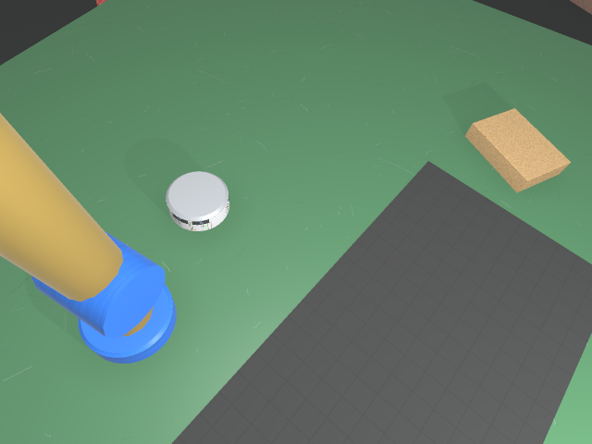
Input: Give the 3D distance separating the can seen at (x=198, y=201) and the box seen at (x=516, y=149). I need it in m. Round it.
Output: 0.51 m
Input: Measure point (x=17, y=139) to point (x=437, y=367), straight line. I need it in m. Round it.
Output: 0.49 m
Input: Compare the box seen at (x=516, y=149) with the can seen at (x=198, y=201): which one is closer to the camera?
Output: the can
